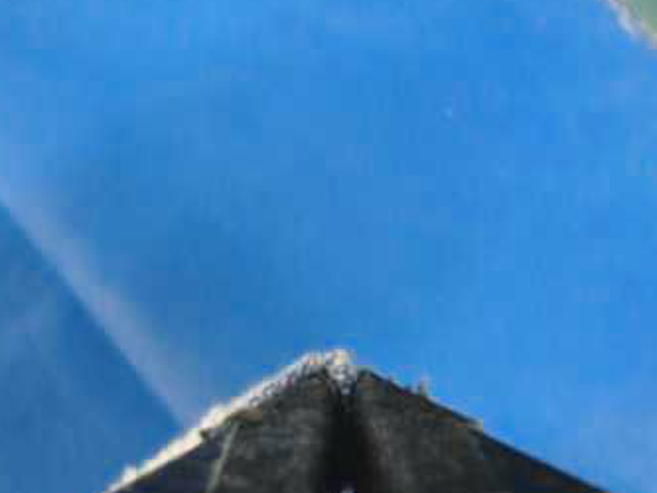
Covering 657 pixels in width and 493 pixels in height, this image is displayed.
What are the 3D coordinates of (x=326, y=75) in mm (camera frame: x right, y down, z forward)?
(-1, -46, 352)

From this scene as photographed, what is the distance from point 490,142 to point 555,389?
69 millimetres

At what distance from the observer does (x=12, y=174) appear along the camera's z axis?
1.112 feet

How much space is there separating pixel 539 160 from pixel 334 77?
0.060 metres

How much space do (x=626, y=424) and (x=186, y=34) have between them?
15.7cm

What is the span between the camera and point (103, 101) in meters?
0.347

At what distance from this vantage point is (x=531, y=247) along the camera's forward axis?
33.9 cm

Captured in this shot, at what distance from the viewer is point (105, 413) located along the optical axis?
1.049 ft

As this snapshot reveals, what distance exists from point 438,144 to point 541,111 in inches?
1.18

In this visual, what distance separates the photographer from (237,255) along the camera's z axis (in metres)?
0.335

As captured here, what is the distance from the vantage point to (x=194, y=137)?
345 mm

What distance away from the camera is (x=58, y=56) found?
0.350 meters

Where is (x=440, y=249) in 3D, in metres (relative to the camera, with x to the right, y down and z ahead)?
(0.029, 0.001, 0.338)

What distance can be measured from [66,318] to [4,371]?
2.0cm

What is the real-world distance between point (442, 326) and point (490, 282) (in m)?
0.017

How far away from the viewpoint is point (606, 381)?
328 mm

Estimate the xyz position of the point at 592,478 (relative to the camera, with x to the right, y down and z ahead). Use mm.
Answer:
(67, 58, 320)

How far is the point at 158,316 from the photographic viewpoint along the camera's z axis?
32.9 centimetres
